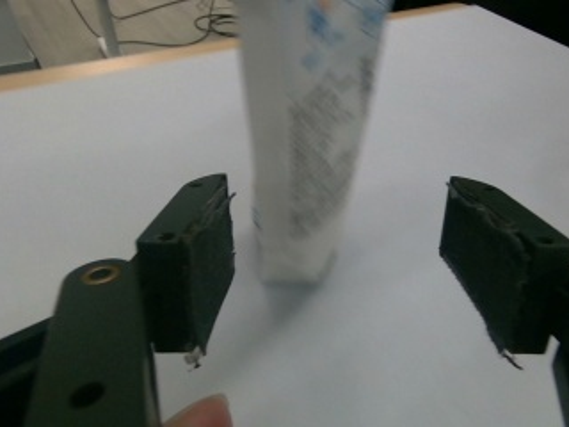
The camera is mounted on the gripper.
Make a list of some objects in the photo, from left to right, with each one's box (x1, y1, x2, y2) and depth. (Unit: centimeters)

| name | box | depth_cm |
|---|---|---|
| black cable | [71, 0, 236, 48] | 198.0 |
| white carton | [236, 0, 391, 283] | 14.8 |

